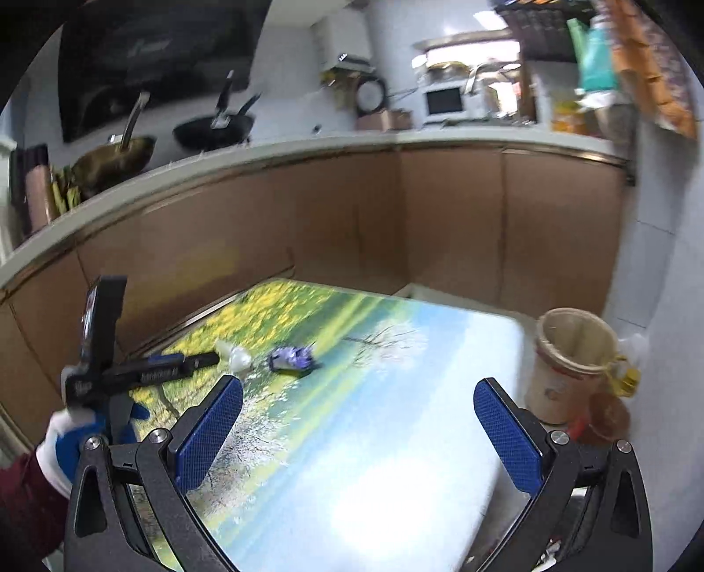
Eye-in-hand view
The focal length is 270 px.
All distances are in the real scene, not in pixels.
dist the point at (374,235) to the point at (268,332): 0.709 meters
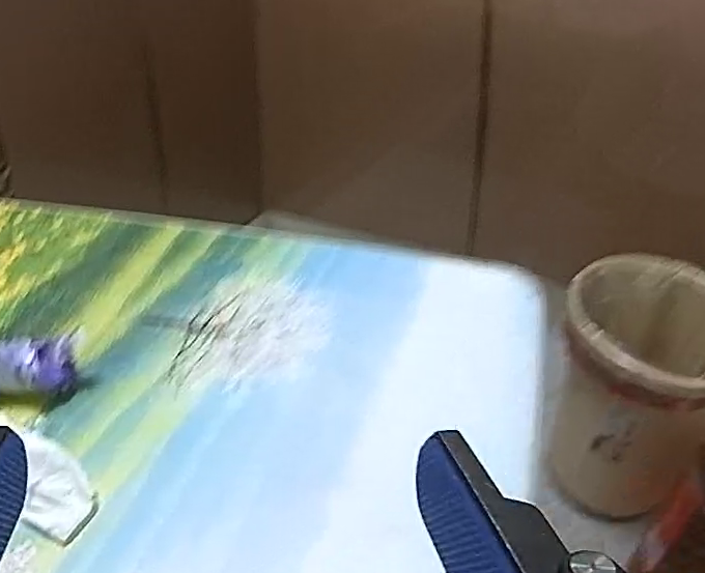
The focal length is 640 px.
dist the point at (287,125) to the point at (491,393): 0.968 meters
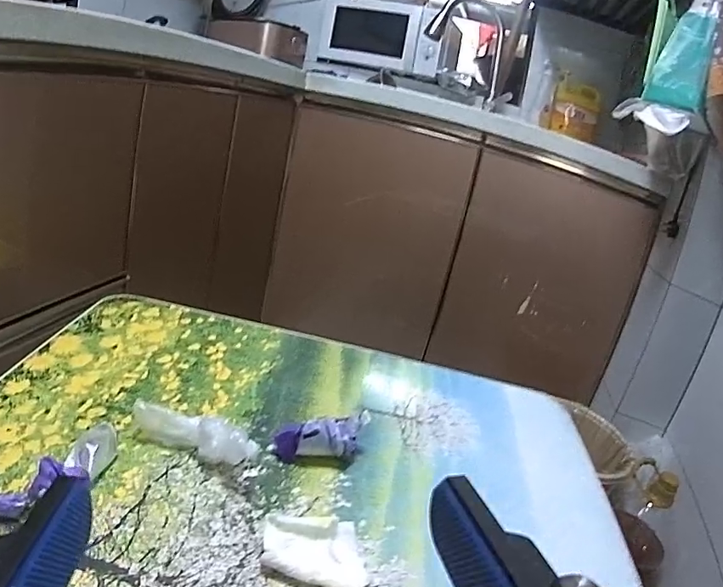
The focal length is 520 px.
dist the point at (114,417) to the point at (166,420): 0.059 meters
